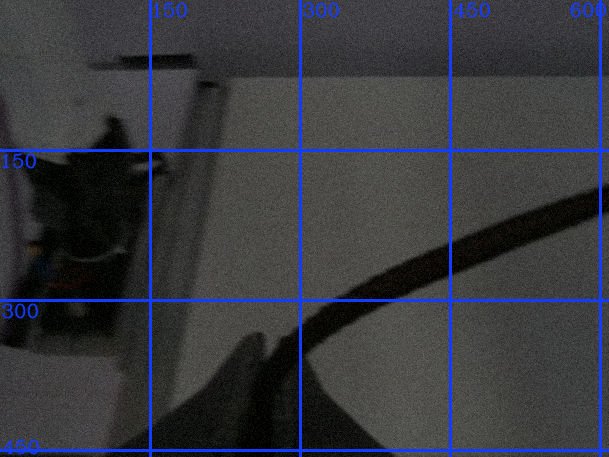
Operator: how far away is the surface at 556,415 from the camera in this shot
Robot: 466 millimetres
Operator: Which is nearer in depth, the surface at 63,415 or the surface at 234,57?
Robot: the surface at 63,415
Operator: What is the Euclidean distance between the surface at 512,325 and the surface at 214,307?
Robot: 256 millimetres
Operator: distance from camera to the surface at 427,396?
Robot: 476 millimetres
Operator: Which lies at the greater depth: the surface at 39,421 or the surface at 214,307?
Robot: the surface at 214,307
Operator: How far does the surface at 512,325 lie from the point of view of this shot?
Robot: 520 millimetres
